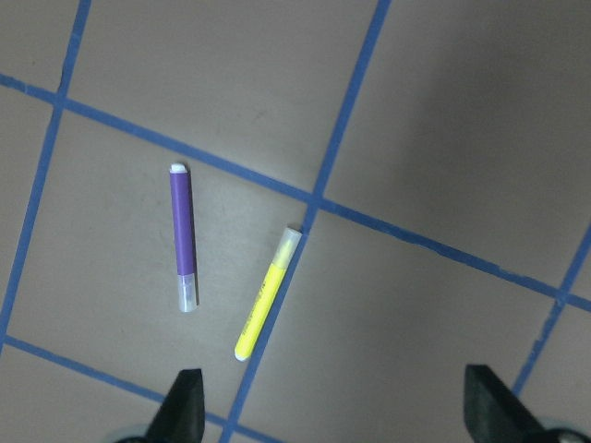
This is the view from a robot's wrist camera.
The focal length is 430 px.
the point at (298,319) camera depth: 40.5 cm.
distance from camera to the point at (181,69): 36.9 cm.
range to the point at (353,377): 41.4 cm.
